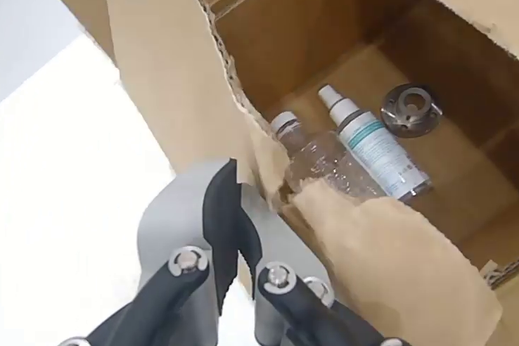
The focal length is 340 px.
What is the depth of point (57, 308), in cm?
38.9
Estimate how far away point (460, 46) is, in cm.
33.6
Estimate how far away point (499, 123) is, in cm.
31.1
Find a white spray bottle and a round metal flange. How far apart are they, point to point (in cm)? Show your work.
White spray bottle: pixel (371, 145), depth ≈ 30.5 cm
Round metal flange: pixel (411, 111), depth ≈ 33.1 cm
Difference across the image ≈ 6.4 cm
Depth difference = 33.1 − 30.5 = 2.6 cm
Total distance = √(difference across the image² + depth difference²) = √(6.4² + 2.6²) = 6.9 cm
